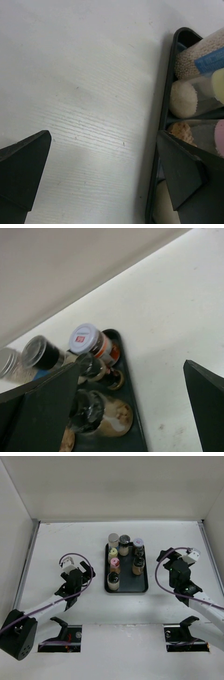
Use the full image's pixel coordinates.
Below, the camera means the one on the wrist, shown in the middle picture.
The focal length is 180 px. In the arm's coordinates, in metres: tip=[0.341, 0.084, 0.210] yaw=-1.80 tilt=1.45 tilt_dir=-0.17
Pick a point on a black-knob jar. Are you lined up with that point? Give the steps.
Black-knob jar: pixel (101, 412)
Going straight down, the gripper lands at: (190, 409)
Gap right in the image ≈ -0.097 m
Gap up in the image ≈ -0.011 m
Image right, in the arm's axes = (cos(yaw), sin(yaw)) = (cos(-1.80), sin(-1.80)) = (-0.227, -0.974)
Image up, in the arm's axes = (-sin(yaw), cos(yaw)) = (0.974, -0.227)
Move = gap right × image right + gap up × image up = -0.097 × (-0.227, -0.974) + (-0.011) × (0.974, -0.227) = (0.011, 0.097) m
New position = tip + move = (0.341, 0.084) + (0.011, 0.097) = (0.352, 0.181) m
Distance to move = √(0.011² + 0.097²) = 0.098 m
Lined up (within 0.02 m)? 0.098 ≥ 0.02, so no
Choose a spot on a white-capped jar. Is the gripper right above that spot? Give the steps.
White-capped jar: pixel (87, 337)
Going straight down, the gripper lands at: (190, 409)
Gap right in the image ≈ -0.139 m
Gap up in the image ≈ 0.121 m
Image right, in the arm's axes = (cos(yaw), sin(yaw)) = (cos(-1.80), sin(-1.80)) = (-0.227, -0.974)
Image up, in the arm's axes = (-sin(yaw), cos(yaw)) = (0.974, -0.227)
Move = gap right × image right + gap up × image up = -0.139 × (-0.227, -0.974) + 0.121 × (0.974, -0.227) = (0.149, 0.108) m
New position = tip + move = (0.341, 0.084) + (0.149, 0.108) = (0.490, 0.192) m
Distance to move = √(0.149² + 0.108²) = 0.184 m
Lined up (within 0.02 m)? 0.184 ≥ 0.02, so no
